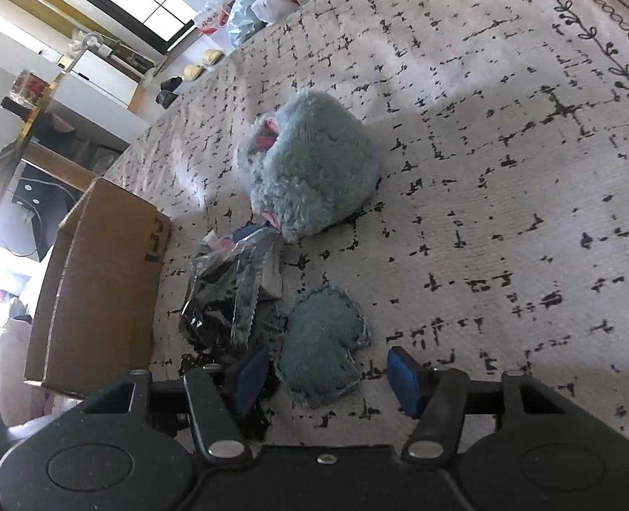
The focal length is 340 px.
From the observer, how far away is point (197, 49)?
2054 millimetres

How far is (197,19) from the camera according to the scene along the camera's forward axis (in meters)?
1.859

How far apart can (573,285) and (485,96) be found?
129 mm

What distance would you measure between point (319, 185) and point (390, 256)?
0.054 metres

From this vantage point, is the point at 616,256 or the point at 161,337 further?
the point at 161,337

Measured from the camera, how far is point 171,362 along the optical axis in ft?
0.807

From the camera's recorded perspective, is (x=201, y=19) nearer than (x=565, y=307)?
No

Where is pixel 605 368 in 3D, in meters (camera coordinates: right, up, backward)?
(0.121, -0.045, -0.096)

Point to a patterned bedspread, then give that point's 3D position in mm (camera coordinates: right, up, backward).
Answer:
(499,162), at (101, 52, -161)

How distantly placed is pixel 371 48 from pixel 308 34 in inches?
4.42

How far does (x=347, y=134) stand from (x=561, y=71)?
0.478 ft

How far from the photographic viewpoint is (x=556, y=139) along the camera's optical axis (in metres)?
0.142

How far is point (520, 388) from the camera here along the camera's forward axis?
72 millimetres

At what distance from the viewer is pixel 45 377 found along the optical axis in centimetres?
18.3

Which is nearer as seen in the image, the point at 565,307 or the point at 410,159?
the point at 565,307

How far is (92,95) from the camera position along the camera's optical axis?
139.7cm

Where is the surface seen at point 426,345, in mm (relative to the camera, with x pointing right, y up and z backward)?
(53, -42, -150)

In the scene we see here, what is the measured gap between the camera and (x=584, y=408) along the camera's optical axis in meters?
0.096
